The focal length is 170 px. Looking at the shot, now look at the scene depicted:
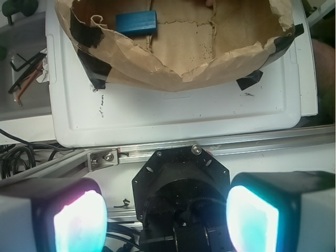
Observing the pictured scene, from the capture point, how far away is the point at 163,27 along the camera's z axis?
0.241m

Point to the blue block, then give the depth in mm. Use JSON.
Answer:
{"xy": [135, 22], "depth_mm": 234}

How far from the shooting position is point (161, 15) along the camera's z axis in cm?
24.0

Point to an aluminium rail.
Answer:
(142, 152)

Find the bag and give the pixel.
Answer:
(173, 76)
